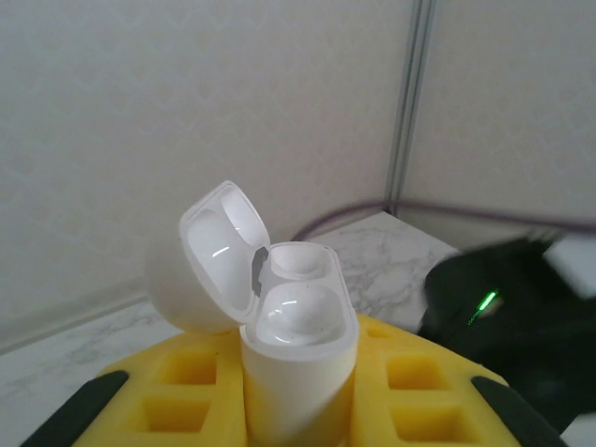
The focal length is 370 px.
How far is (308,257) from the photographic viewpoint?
92 millimetres

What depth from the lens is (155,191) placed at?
1.935 ft

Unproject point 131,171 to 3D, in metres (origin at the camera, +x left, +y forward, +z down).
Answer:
(0.253, 0.553, -0.079)

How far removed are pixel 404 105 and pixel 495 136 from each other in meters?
0.218

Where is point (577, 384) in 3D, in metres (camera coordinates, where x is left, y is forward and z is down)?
(-0.115, 0.150, 0.066)

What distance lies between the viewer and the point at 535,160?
2.285 ft

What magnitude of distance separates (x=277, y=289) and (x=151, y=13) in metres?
0.534

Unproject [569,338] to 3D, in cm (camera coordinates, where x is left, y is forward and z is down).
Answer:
(-10.6, 14.2, 4.5)

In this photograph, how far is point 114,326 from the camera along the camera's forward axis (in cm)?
57.5

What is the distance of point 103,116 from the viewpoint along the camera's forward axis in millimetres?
498

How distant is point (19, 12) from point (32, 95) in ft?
0.290

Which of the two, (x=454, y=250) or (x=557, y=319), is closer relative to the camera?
(x=557, y=319)

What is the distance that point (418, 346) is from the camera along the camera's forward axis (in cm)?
6.9

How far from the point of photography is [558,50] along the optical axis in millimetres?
620

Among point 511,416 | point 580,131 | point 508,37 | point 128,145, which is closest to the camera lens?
point 511,416

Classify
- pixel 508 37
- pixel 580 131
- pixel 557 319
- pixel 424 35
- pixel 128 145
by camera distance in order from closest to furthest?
1. pixel 557 319
2. pixel 128 145
3. pixel 580 131
4. pixel 508 37
5. pixel 424 35

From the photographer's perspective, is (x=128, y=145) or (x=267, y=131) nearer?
(x=128, y=145)

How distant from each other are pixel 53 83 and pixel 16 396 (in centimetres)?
40.1

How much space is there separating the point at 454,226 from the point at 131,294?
71.9 centimetres

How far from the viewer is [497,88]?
2.344 feet

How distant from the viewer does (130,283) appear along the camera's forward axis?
0.636 meters

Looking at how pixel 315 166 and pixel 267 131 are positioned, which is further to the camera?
pixel 315 166

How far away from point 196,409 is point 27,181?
549 mm
